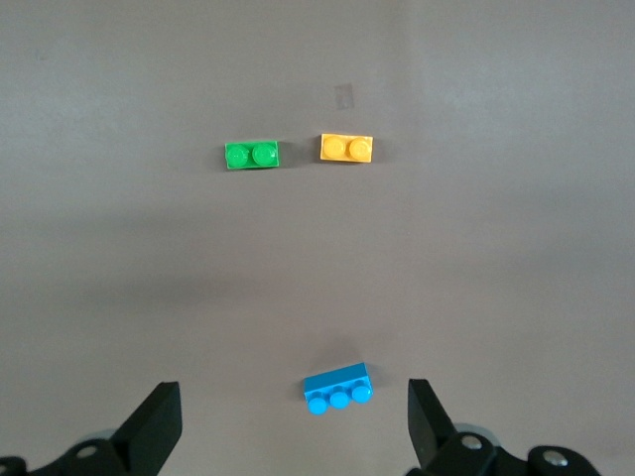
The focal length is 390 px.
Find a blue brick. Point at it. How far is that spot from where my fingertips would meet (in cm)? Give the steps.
Where the fingertips would meet: pixel (296, 387), depth ≈ 16.4 cm
Blue brick: pixel (337, 389), depth ≈ 53.8 cm
Forward = object depth − fingertip depth = 53.8 − 16.4 = 37.4 cm
Right of the fingertips ≈ 3.4 cm
Down from the fingertips ≈ 14.4 cm
Total distance = √(forward² + right² + down²) = √(37.4² + 3.4² + 14.4²) = 40.2 cm
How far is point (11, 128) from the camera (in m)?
0.479
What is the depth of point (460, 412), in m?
0.602
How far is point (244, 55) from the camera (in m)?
0.472
